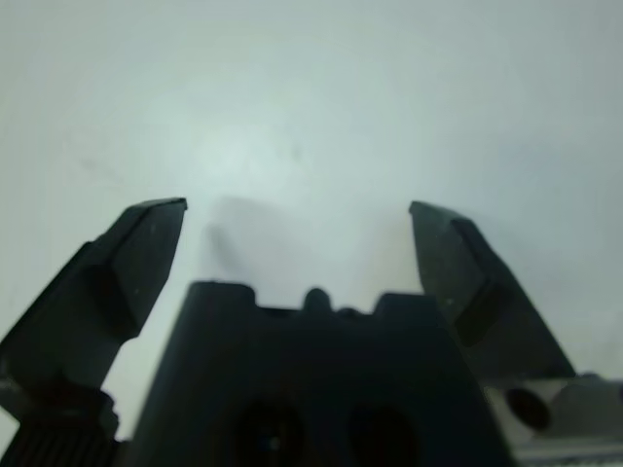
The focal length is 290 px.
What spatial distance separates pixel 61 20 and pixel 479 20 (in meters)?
0.234

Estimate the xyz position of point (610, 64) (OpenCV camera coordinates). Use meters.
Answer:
(0.142, -0.077, 0.120)

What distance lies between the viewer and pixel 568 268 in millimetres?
111

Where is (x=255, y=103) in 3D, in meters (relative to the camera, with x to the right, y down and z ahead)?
(-0.021, -0.065, 0.141)

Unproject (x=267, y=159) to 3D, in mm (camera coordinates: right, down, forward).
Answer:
(-14, -36, 136)

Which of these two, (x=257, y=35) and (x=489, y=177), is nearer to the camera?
(x=489, y=177)

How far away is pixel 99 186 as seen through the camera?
14.5 centimetres

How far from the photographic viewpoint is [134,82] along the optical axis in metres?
0.152

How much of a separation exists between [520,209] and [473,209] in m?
0.018

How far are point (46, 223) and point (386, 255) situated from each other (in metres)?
0.171

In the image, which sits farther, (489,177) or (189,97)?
(189,97)

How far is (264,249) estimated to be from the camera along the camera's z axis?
130 mm

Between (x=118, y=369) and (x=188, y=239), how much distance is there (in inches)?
2.71

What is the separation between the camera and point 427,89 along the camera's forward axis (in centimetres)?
13.0

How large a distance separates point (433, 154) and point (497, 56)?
2.17 inches

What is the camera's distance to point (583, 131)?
117mm

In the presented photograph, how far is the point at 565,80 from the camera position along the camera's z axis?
12.2 centimetres

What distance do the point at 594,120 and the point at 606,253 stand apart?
2.24 inches

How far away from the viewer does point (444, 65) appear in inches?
5.13

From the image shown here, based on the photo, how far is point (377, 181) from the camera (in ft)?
0.417
